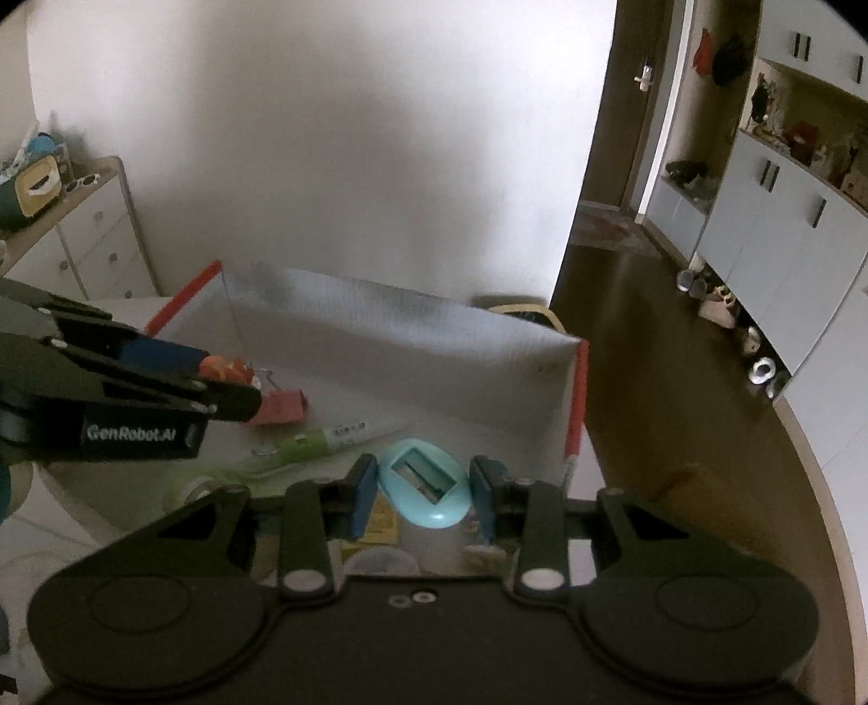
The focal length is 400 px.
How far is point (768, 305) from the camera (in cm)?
130.5
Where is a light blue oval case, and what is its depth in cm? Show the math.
Position in the image: (426, 486)
Edges: (397, 443), (453, 524)
Apparent size = √((453 - 397)² + (524 - 443)²) = 98 px
Real size ≈ 3.7 cm
Distance from the camera = focal length × real size / apparent size = 400 × 3.7 / 98 = 15.1 cm
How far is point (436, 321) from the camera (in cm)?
25.5
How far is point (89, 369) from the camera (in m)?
0.10
